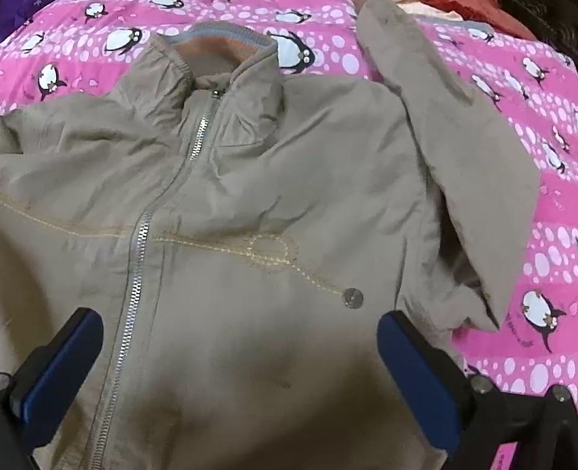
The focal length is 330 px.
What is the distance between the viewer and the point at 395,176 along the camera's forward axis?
0.238m

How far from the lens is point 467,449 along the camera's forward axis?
0.169 feet

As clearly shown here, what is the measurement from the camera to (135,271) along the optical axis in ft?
0.654

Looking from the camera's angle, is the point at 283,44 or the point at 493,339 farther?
the point at 283,44

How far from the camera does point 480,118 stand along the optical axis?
291mm

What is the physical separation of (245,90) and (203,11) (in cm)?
24.9

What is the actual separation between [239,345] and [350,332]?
0.070 m

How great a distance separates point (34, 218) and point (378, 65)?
31.3 cm

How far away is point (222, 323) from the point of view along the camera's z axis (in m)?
0.194

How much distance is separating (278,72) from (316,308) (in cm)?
17.8

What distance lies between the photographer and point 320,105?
25.3 centimetres

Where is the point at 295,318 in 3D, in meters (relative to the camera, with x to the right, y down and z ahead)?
(0.005, 0.052, 0.203)

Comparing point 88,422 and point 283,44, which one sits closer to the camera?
point 88,422

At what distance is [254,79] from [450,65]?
273 mm

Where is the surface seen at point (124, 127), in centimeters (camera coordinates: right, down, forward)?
(-14.0, -9.3, 25.0)

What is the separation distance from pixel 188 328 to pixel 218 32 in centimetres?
25.0

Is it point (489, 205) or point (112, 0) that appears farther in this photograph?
point (112, 0)

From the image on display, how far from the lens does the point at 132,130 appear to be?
250 mm

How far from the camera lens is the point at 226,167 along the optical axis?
248 millimetres

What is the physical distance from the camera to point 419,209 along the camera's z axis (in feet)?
0.757

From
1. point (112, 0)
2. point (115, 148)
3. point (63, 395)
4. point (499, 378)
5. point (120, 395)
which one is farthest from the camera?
point (112, 0)

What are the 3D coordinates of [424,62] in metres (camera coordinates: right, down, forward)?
(0.143, -0.168, 0.282)

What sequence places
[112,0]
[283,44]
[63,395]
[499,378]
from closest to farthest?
1. [63,395]
2. [499,378]
3. [283,44]
4. [112,0]
